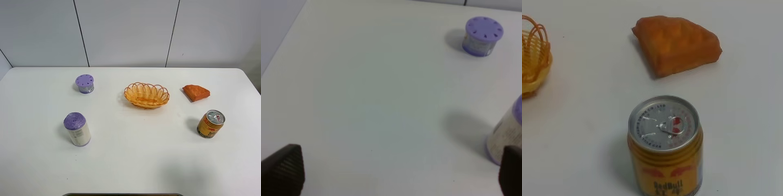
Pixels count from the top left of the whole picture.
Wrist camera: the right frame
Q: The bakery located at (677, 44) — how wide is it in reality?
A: Best guess: 8.5 cm.
